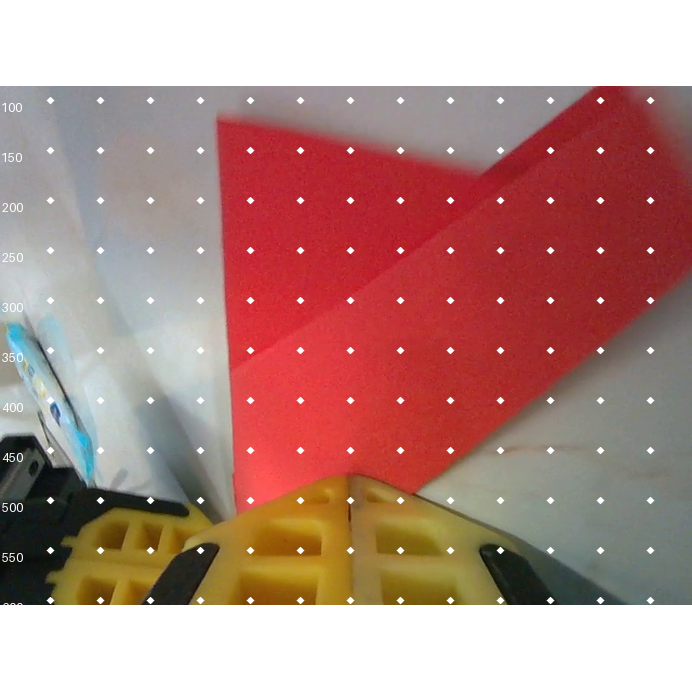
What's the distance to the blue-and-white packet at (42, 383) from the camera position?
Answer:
36.4 centimeters
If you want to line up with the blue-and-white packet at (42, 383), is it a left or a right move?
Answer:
Left
